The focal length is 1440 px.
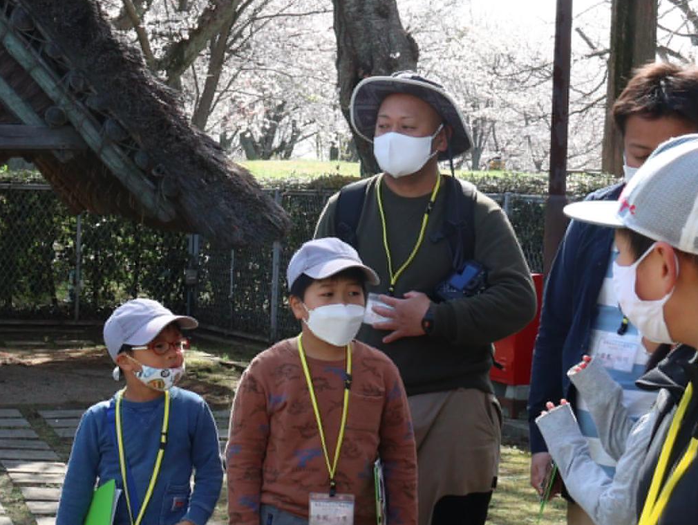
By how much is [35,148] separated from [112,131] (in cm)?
76

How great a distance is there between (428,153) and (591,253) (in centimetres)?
85

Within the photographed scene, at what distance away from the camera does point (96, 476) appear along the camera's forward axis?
450 centimetres

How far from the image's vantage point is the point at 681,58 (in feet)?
104

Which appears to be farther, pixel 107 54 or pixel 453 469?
pixel 107 54

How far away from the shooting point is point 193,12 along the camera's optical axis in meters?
26.7

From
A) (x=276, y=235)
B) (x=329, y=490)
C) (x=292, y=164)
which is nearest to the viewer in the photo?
(x=329, y=490)

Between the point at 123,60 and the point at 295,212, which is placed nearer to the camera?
the point at 123,60

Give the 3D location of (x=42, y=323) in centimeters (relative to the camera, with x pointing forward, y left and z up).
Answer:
(1643, 355, -70)

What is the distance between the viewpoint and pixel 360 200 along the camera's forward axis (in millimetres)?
5152

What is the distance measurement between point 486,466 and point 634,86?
4.81 feet

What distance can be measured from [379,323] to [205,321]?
1231cm

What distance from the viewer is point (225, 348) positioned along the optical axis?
15.8m

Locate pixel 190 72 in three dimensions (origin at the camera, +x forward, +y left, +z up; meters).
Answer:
(33.64, 3.72, 4.44)

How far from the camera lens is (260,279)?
15.9m

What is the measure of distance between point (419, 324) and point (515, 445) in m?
6.33

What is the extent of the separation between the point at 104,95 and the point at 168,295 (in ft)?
20.2

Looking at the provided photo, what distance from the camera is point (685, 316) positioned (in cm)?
245

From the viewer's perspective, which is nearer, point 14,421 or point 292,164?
point 14,421

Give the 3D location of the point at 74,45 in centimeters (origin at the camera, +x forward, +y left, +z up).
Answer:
(1084, 208, 164)

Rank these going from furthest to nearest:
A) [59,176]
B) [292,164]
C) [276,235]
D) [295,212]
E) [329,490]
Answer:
[292,164] > [295,212] > [59,176] > [276,235] > [329,490]

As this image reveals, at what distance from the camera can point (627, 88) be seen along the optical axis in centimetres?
425

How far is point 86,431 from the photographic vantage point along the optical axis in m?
4.48
